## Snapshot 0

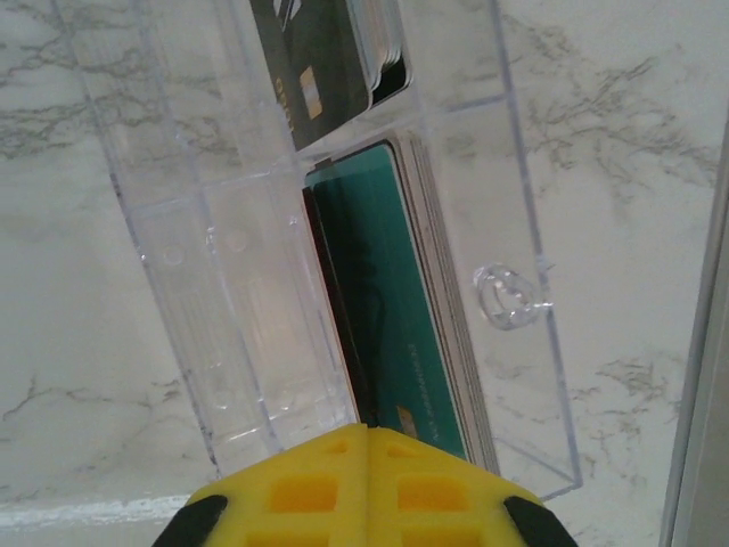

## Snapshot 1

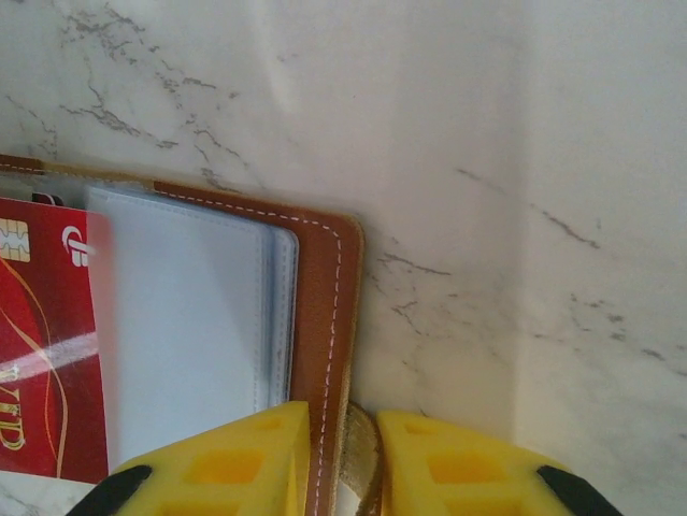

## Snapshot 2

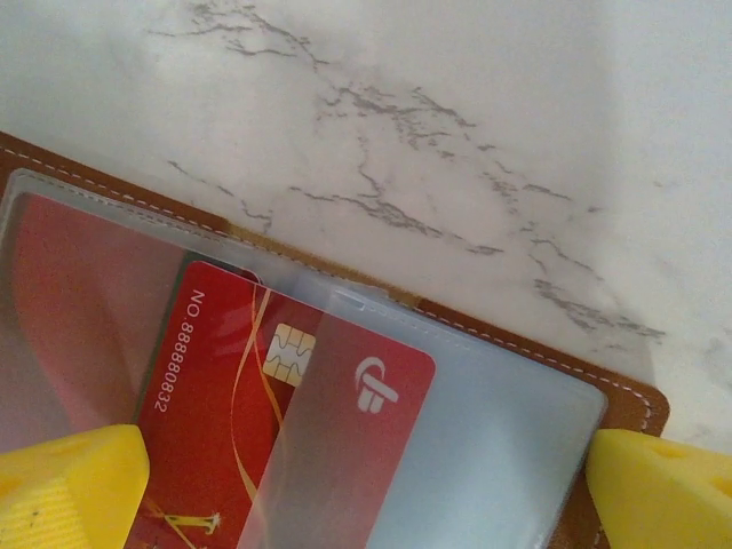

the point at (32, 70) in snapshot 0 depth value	0.154 m.
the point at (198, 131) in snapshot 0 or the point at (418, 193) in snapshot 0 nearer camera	The point at (418, 193) in snapshot 0.
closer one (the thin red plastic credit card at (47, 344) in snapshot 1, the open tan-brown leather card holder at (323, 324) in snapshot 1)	The open tan-brown leather card holder.
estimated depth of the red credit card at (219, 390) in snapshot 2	0.092 m.
